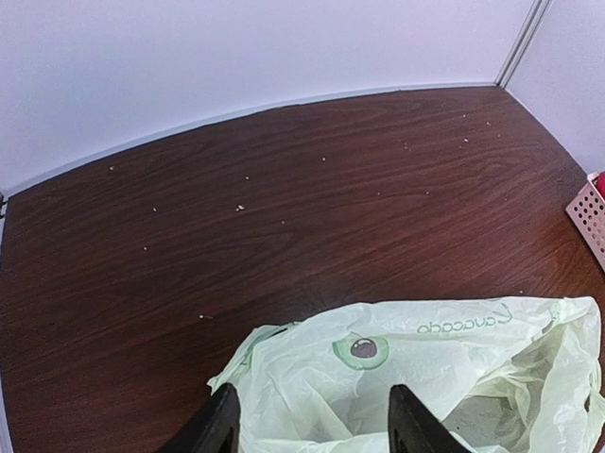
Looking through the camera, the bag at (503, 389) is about 27.2cm away.
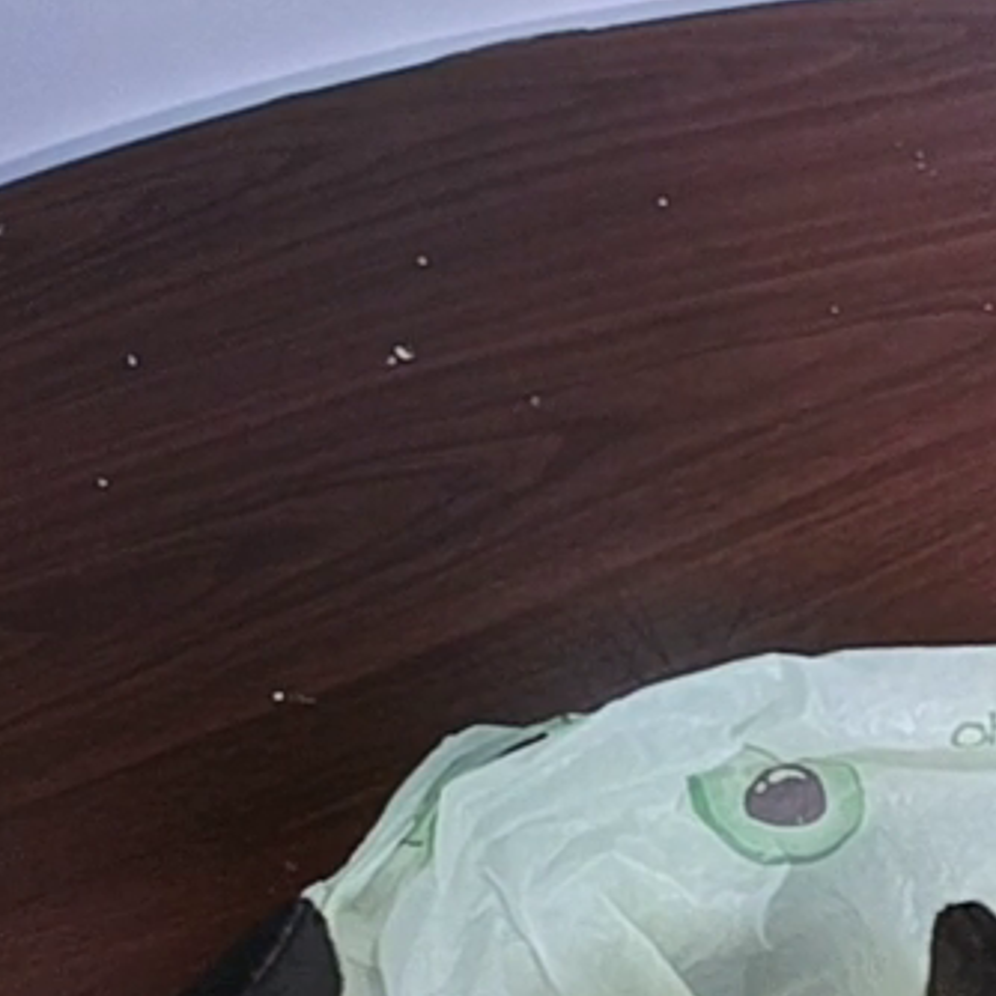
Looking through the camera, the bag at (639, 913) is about 23.9cm away.
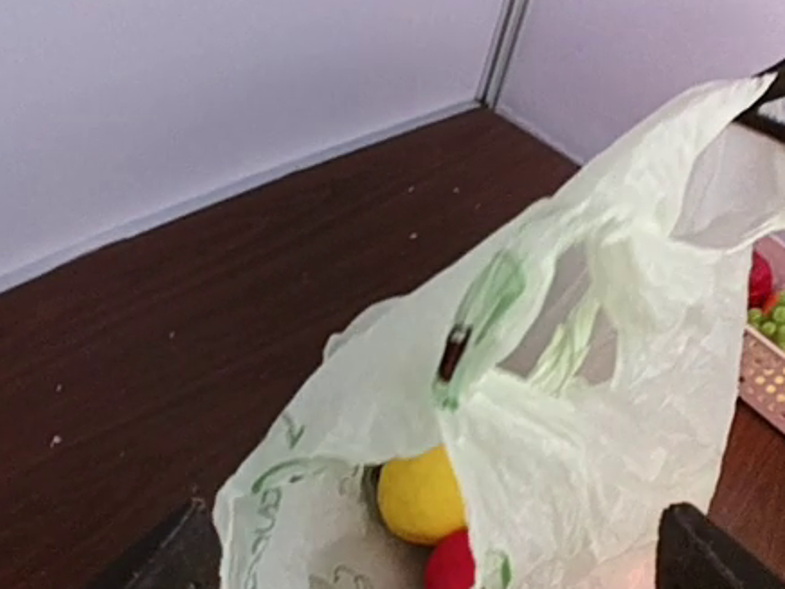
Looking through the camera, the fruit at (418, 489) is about 36.4cm away.
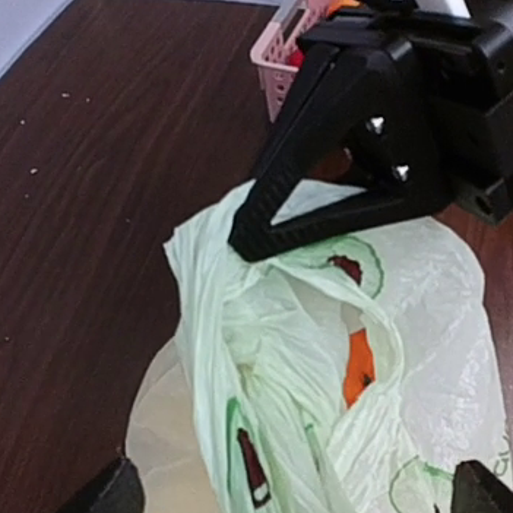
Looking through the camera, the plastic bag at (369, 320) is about 17.2cm away.
